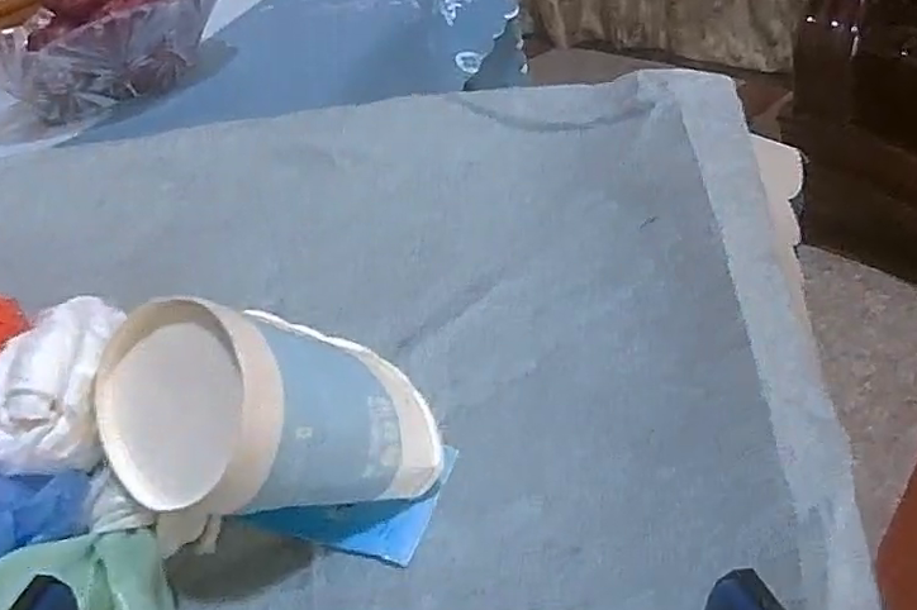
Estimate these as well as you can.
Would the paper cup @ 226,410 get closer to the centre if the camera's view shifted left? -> Yes
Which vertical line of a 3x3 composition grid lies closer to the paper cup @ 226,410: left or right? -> Left
